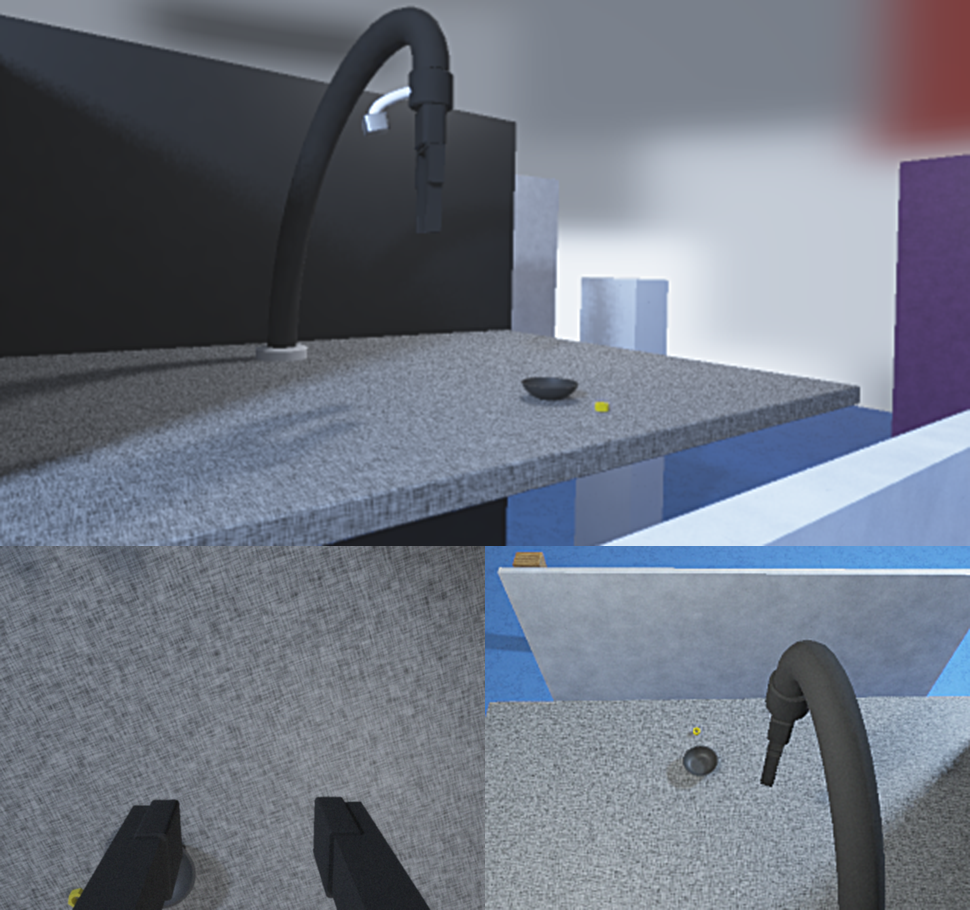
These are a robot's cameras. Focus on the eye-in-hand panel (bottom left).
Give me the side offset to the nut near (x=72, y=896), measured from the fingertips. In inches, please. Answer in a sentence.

With respect to the gripper tips, the lateral displacement of the nut near (x=72, y=896) is 7 in to the left.

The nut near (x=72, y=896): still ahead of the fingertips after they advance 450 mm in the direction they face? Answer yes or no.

no

